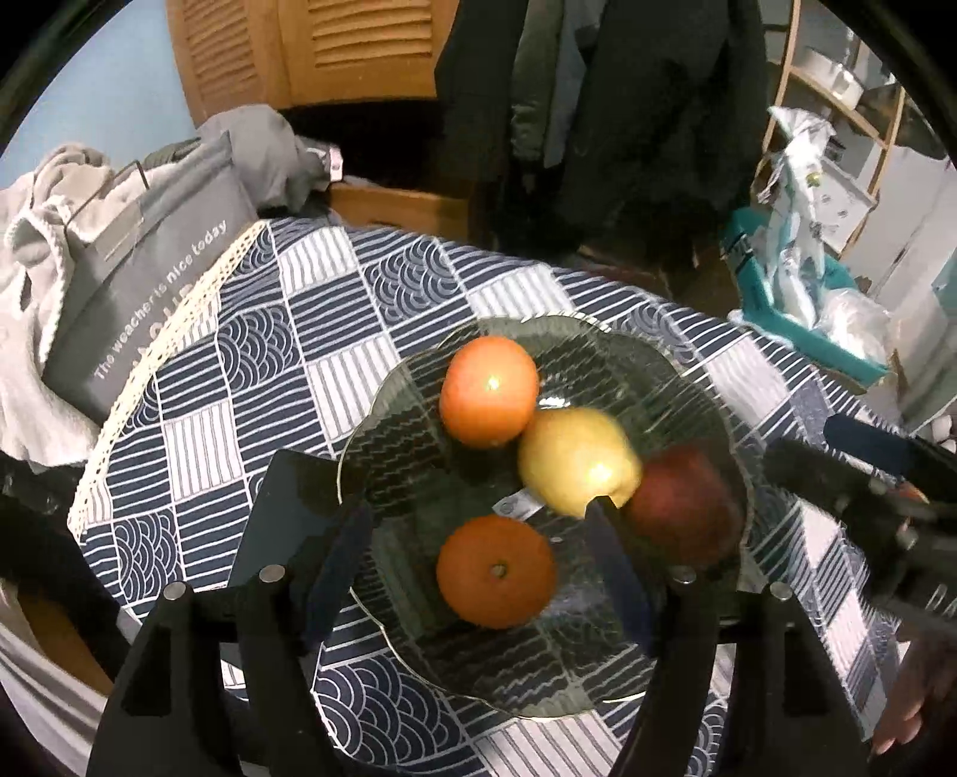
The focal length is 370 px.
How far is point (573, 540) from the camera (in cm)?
21.8
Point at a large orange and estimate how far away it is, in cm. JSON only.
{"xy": [496, 575], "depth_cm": 16.1}
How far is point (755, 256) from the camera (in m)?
0.379
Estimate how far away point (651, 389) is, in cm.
24.6
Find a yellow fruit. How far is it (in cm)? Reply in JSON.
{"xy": [576, 454], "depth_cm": 18.5}
